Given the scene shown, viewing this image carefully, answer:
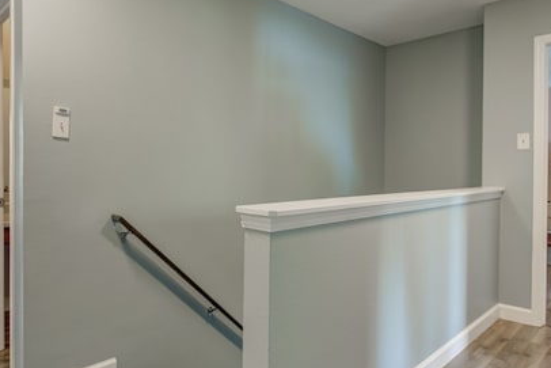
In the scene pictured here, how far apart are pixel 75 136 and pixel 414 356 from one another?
6.67 ft

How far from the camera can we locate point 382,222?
6.10ft

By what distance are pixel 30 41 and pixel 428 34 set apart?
352 centimetres

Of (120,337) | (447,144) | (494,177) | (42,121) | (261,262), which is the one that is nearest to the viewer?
(261,262)

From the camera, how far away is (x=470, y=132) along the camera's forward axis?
3.90 m

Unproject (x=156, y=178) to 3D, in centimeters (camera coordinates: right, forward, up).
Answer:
(-69, 226, 3)

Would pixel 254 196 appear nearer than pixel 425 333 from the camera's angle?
No

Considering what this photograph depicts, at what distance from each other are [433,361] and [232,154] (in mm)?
1682

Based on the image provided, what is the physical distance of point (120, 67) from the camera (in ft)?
6.79

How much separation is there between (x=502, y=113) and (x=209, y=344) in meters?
2.73

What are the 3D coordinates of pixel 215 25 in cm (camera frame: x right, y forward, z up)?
(-41, 261, 105)

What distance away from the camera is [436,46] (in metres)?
4.07

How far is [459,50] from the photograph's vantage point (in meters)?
3.93

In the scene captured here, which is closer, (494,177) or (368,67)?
(494,177)

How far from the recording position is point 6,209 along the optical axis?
9.53 feet

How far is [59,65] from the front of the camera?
5.95 feet

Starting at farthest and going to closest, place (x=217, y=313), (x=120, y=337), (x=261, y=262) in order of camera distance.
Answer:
(x=217, y=313) > (x=120, y=337) > (x=261, y=262)

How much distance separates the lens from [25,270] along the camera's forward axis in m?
1.74

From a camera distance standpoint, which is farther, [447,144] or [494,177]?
[447,144]

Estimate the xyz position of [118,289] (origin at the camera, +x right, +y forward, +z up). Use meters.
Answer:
(-0.84, 2.09, -0.57)

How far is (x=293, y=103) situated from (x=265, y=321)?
224 centimetres

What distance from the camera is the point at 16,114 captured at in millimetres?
1767

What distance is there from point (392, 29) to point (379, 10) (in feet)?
1.75
